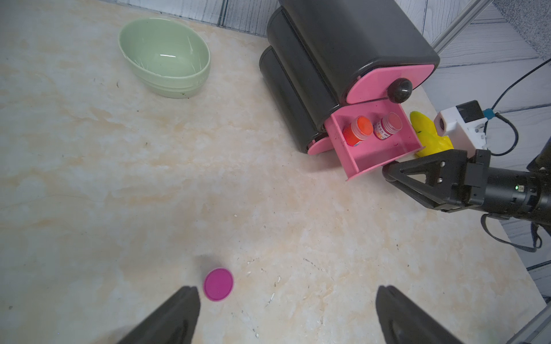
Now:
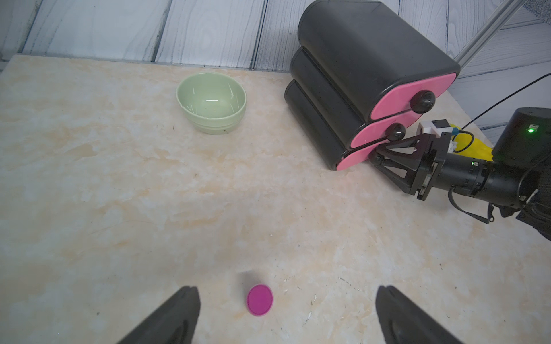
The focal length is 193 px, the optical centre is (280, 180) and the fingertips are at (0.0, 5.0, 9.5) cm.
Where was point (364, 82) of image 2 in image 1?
[341, 56]
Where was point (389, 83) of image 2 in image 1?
[367, 60]
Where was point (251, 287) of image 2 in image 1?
[209, 271]
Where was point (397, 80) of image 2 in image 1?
[376, 59]
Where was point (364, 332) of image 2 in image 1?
[325, 310]
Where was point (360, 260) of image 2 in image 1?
[325, 241]
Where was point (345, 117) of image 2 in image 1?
[320, 95]
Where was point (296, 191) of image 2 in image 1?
[264, 169]
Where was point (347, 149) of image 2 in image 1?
[318, 131]
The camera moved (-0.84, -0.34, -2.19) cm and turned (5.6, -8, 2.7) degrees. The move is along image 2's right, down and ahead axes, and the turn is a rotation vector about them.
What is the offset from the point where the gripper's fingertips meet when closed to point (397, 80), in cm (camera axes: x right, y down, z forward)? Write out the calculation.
Same point in image 1: (376, 59)
Lens distortion: small
With the camera's turn undone = (376, 59) rotated by (-5.6, 8, -2.7) degrees = (400, 71)
Parallax in y = 71 - 80 = -9 px, too small to triangulate
Depth ≈ 23.4 cm
Right of the camera ≈ 14.2 cm
Down from the camera ≈ -11.4 cm
From the fingertips = (right, down, depth) - fingertips = (14.2, -11.4, 23.4) - (0.0, 5.0, 9.5) = (14.2, -16.4, 13.9) cm
Would the fingertips close on that exact spot? no
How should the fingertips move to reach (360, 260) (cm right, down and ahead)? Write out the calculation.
Same point in image 1: (325, 241)
Lens distortion: small
With the camera's turn undone = (325, 241) rotated by (-5.6, 8, -2.7) degrees = (360, 263)
Parallax in y = 263 - 260 = 3 px, too small to triangulate
Depth ≈ 30.3 cm
Right of the camera ≈ 12.5 cm
Down from the camera ≈ 11.7 cm
From the fingertips = (right, down, depth) - fingertips = (12.5, 11.7, 30.3) - (0.0, 5.0, 9.5) = (12.5, 6.7, 20.8) cm
Would the fingertips close on that exact spot? no
